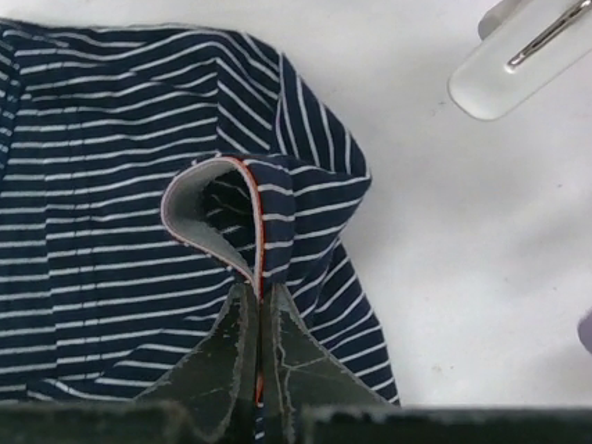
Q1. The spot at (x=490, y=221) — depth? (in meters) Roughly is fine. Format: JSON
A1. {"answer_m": 0.24}

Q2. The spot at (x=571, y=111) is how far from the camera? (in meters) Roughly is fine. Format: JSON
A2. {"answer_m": 0.26}

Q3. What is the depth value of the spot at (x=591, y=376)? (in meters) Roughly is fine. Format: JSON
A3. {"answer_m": 0.24}

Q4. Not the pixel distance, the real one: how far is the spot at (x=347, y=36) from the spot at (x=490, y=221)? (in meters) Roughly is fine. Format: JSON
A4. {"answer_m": 0.09}

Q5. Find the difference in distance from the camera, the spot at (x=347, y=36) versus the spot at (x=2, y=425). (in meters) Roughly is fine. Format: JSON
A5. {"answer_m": 0.22}

